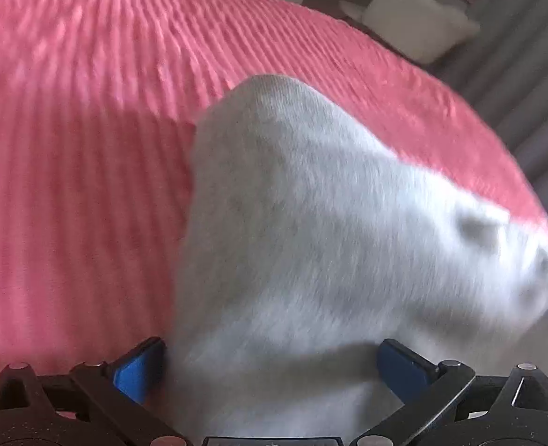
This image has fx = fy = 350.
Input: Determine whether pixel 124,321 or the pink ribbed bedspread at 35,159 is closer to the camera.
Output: Pixel 124,321
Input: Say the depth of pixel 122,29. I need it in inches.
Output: 9.3 in
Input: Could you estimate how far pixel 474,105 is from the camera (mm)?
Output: 1275 mm
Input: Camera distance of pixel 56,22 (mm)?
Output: 211 mm
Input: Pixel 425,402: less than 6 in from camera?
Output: Yes
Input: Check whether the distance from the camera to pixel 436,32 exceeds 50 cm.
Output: Yes
